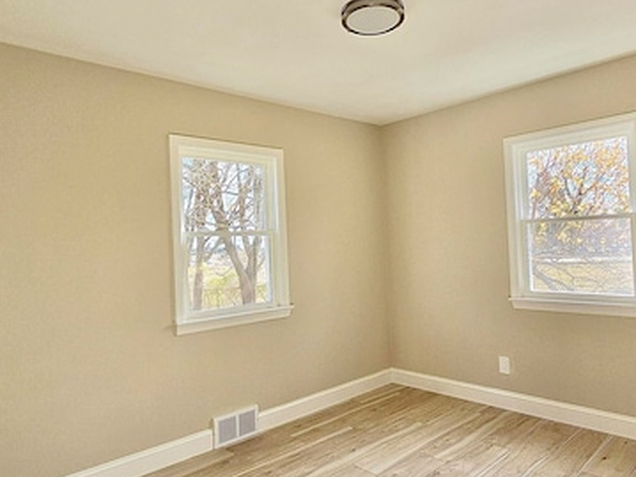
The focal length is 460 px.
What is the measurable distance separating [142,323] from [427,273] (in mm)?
2460

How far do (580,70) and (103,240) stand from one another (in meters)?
3.36

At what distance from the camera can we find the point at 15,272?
2525 mm

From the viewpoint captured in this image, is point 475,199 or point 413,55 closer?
point 413,55

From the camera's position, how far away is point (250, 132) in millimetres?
3564

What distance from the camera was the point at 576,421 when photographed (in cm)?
321

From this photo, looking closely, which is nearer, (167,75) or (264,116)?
(167,75)

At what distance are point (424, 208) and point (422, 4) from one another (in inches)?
85.4

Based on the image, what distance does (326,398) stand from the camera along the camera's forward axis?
3899 millimetres

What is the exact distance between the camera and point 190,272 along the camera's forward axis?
3.24 metres

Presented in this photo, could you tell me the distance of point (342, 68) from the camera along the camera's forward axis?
121 inches

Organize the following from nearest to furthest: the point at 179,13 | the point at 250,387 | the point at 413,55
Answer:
the point at 179,13 < the point at 413,55 < the point at 250,387

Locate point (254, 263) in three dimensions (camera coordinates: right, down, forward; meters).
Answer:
(-0.49, 0.19, 3.60)

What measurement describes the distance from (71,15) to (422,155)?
2.89m

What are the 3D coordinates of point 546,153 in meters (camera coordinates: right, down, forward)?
(1.73, -0.64, 3.38)

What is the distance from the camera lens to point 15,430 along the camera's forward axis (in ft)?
8.17

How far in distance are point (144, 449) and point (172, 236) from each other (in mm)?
1348

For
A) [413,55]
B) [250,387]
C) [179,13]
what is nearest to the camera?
[179,13]

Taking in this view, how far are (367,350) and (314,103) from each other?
228 cm

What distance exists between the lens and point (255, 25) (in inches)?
96.3

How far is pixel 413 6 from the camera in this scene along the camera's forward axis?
2266 mm

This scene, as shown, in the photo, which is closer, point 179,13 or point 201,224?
point 179,13

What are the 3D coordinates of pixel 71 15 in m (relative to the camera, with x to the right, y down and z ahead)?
(-1.19, -1.09, 2.30)
